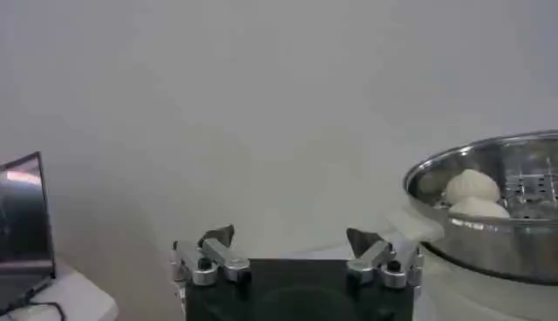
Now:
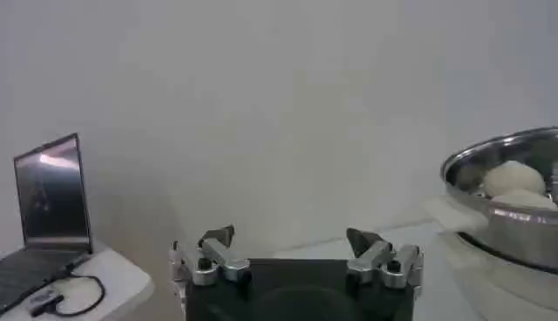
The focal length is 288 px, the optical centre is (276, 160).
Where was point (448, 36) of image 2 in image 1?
[409, 51]
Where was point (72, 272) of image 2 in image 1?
[32, 299]
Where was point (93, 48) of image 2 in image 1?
[59, 64]
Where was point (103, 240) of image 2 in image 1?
[68, 262]
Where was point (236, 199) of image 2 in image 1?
[211, 214]
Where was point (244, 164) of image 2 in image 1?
[217, 178]
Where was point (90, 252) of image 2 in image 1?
[53, 276]
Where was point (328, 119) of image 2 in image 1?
[299, 131]
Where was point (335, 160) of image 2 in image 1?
[307, 172]
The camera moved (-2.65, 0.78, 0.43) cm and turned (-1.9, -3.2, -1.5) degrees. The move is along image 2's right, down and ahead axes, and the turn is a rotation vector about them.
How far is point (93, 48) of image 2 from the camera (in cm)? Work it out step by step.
Match in image 1: (59, 64)
Lens distortion: small
Without the rotation = (59, 64) rotated by (1.9, 3.2, 1.5) degrees = (83, 52)
Parallax in x = 83 - 93 = -10 px
Pixels from centre = 83 - 276 = -193 px
Depth = (focal length * move right - pixels from centre * move ahead) / parallax = (288 * (-2.65) - (-193) * 0.43) / (-10) = (-763.2 - (-82.99)) / (-10) = -680.21 / (-10) = 68.0 cm
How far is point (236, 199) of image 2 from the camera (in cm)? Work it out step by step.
Match in image 1: (211, 214)
Lens distortion: small
Without the rotation = (211, 214) rotated by (1.9, 3.2, 1.5) degrees = (227, 202)
Parallax in x = 227 - 236 = -9 px, too small to triangulate
Depth ≈ 76.0 cm
